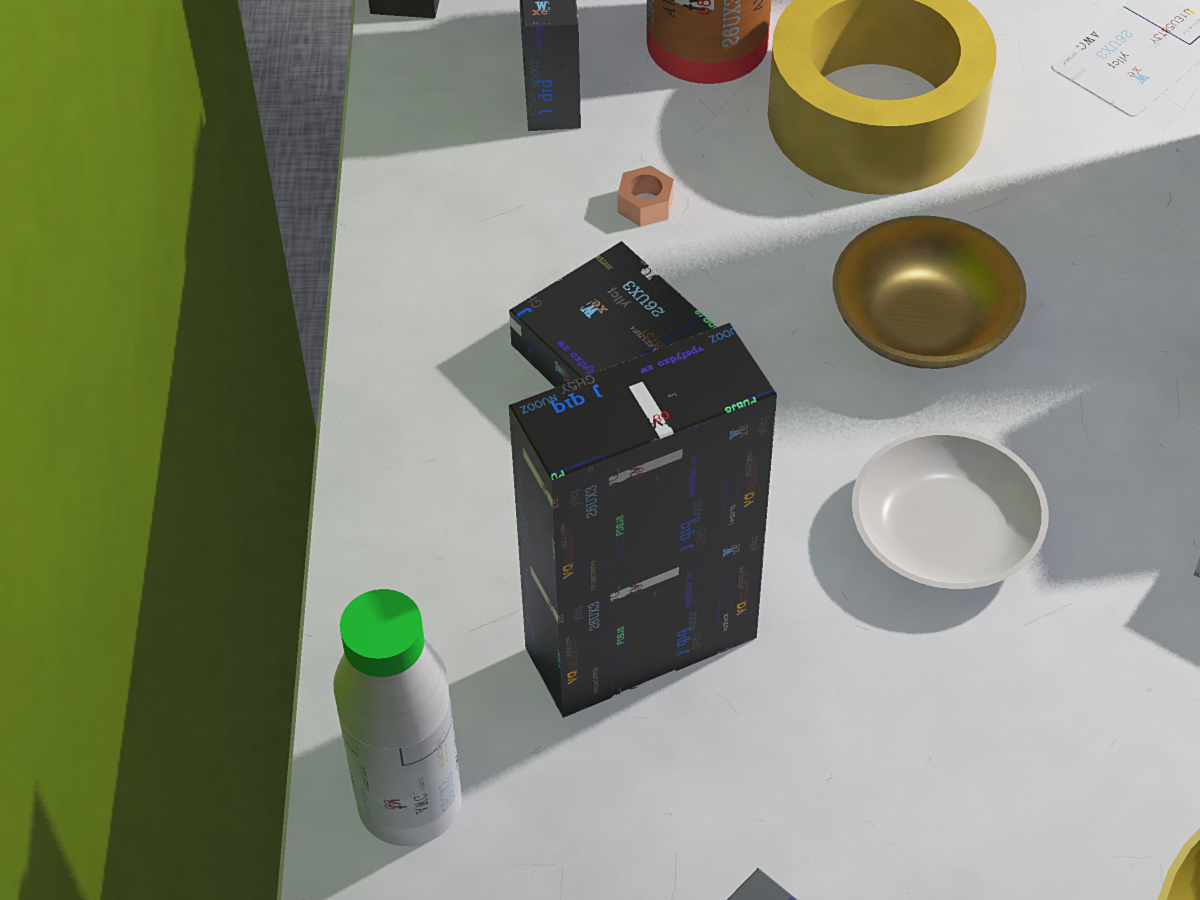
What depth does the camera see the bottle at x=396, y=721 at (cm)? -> about 84.7 centimeters
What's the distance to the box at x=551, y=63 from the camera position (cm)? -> about 112.9 centimeters
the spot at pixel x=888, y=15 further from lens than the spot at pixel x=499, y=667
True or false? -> true
